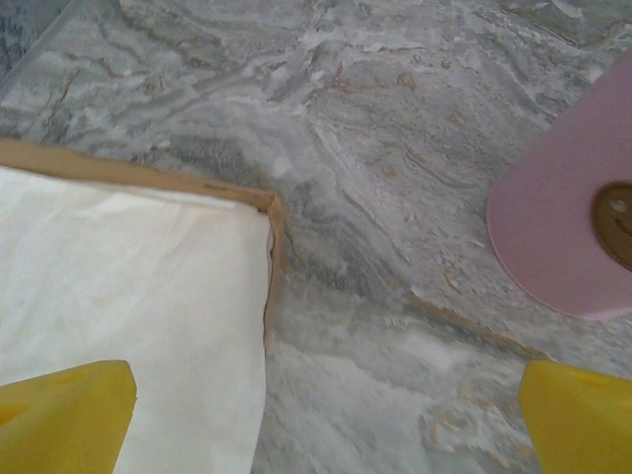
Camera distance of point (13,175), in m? Looks like 0.177 meters.
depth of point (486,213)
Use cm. About 23.1 centimeters.
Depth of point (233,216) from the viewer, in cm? It's roughly 16.6 centimeters from the lens.
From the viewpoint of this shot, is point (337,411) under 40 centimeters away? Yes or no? Yes
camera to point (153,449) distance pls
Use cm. Looks like 14.4 centimeters.
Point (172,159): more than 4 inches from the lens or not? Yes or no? Yes
